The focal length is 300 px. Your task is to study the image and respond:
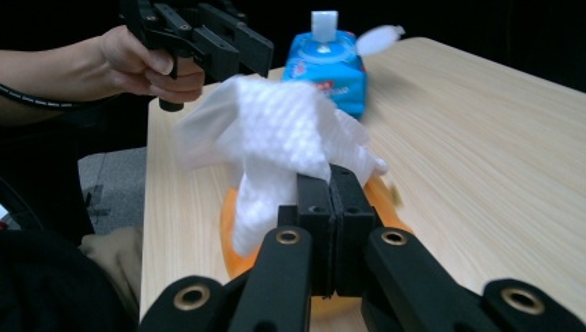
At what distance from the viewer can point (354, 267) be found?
0.253ft

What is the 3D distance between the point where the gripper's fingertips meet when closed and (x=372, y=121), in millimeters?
327

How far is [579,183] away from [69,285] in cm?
51.8

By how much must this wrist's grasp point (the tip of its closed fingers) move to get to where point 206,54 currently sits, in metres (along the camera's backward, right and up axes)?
(-0.079, -0.064, 0.077)

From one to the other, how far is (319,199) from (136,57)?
0.795 feet

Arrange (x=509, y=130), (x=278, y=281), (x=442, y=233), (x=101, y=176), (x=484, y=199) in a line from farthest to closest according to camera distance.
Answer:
(x=101, y=176) > (x=509, y=130) > (x=484, y=199) > (x=442, y=233) > (x=278, y=281)

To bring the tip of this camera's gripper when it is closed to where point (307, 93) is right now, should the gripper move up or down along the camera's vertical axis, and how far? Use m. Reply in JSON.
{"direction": "up", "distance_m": 0.032}

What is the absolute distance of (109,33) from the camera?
26.3 cm

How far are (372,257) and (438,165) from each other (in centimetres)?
30.0

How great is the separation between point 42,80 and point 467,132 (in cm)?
48.9

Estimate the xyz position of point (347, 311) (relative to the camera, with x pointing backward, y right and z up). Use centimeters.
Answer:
(-21.7, 4.0, -10.6)

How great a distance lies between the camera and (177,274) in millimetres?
256

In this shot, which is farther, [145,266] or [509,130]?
[509,130]

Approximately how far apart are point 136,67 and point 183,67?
0.150 feet

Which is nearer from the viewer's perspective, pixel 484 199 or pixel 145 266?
pixel 145 266

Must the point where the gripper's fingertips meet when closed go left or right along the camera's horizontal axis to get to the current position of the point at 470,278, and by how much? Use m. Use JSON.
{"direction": "right", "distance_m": 0.127}

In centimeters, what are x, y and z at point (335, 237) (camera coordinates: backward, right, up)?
(-7.8, 1.1, -1.9)

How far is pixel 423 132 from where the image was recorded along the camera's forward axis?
384 mm

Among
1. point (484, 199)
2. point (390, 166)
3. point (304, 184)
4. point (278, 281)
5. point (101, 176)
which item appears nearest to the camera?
point (278, 281)

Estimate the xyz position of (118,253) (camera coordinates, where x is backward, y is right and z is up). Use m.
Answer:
(-0.368, -0.215, -0.108)

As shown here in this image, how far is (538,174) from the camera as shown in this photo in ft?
1.00

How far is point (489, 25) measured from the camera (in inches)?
50.14

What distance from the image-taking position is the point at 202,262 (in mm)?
263

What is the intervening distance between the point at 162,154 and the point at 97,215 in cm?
110.9

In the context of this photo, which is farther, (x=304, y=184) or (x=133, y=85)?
(x=133, y=85)

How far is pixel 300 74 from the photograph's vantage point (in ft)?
1.31

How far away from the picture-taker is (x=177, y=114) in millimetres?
492
